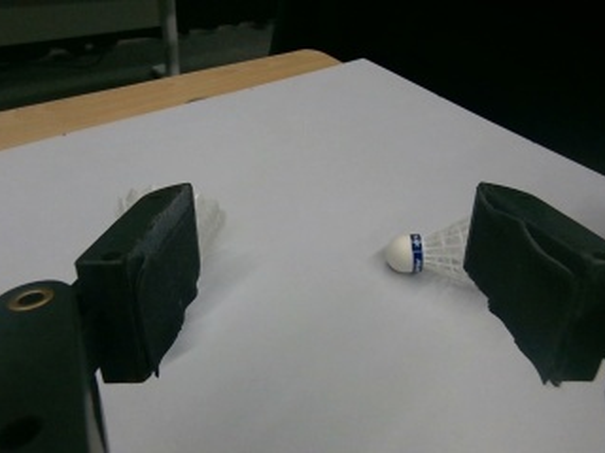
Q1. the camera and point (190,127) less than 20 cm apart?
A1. no

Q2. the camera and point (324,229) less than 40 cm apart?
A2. yes

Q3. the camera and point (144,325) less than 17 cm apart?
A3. yes

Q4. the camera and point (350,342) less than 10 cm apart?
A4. no

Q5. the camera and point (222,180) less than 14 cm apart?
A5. no

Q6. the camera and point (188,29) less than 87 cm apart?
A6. no

